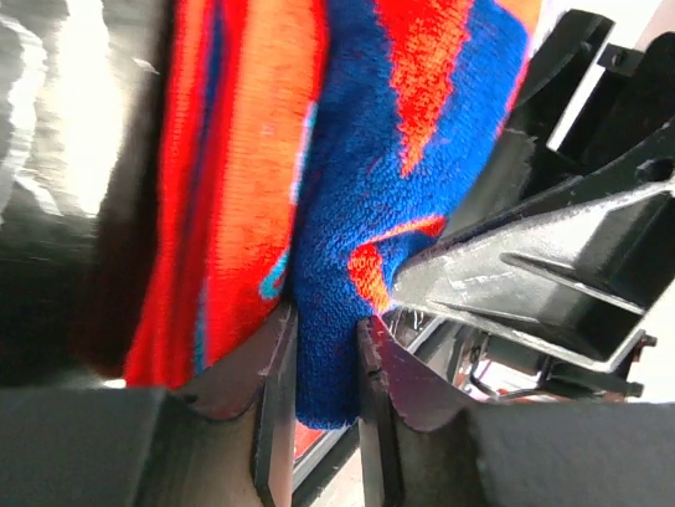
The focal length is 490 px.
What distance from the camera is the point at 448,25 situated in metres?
0.12

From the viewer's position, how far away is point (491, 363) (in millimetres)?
517

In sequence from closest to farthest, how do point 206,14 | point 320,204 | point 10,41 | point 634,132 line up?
point 10,41 → point 206,14 → point 320,204 → point 634,132

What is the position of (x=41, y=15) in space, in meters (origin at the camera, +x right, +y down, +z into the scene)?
(-0.051, -0.041, 0.081)

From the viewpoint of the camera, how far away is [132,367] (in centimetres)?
11.9

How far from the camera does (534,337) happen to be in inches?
6.12

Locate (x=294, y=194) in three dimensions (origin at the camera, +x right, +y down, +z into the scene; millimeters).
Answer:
(-11, -16, 127)

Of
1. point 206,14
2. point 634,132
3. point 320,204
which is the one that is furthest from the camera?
point 634,132

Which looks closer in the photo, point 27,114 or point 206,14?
point 27,114

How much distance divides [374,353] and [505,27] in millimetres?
90

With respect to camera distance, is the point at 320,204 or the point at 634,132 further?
the point at 634,132

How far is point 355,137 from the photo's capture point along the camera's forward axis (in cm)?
12.4

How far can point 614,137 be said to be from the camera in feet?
0.56

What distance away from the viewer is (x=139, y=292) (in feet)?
0.39

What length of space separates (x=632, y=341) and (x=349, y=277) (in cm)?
9.5

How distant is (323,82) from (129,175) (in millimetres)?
55

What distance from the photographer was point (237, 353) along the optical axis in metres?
0.10

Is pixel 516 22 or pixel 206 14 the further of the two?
pixel 516 22

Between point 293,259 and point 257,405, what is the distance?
0.215 feet

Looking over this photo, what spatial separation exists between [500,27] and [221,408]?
113 millimetres

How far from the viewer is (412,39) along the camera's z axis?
11.8cm

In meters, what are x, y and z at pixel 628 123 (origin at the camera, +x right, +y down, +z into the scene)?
(0.101, -0.045, 0.167)

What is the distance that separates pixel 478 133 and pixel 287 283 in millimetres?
66
